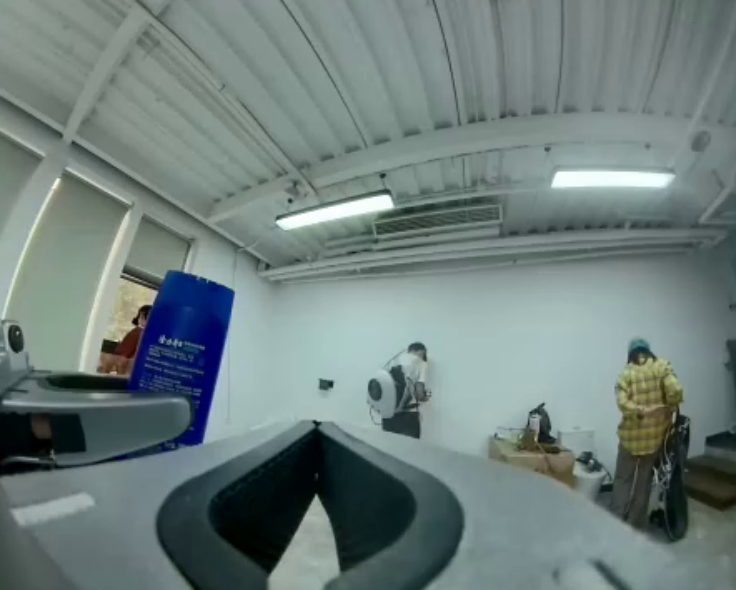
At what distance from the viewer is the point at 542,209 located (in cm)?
246.1

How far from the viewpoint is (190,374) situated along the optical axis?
0.124 m

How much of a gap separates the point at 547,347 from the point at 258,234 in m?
3.730

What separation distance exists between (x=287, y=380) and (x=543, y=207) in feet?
12.448

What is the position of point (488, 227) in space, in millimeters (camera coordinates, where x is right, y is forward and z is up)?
(1256, 2516, 685)

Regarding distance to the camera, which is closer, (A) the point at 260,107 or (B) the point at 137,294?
(A) the point at 260,107

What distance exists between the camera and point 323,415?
3.003m

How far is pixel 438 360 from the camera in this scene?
9.213 ft

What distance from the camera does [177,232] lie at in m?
2.396

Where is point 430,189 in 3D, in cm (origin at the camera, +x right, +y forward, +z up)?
(61.6, 233.2, 100.2)

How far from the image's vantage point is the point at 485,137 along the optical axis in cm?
158.0

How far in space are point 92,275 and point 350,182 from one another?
2.691 m

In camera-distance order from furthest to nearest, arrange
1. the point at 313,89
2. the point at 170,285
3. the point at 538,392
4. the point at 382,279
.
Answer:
the point at 382,279, the point at 538,392, the point at 313,89, the point at 170,285

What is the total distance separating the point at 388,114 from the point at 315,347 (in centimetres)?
279.9

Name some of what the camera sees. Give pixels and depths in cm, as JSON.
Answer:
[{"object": "bottle", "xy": [175, 359], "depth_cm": 12.0}]

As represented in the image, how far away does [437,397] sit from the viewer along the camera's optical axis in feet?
8.820

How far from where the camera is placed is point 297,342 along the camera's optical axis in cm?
345.5

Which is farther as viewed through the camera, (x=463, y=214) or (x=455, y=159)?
(x=463, y=214)
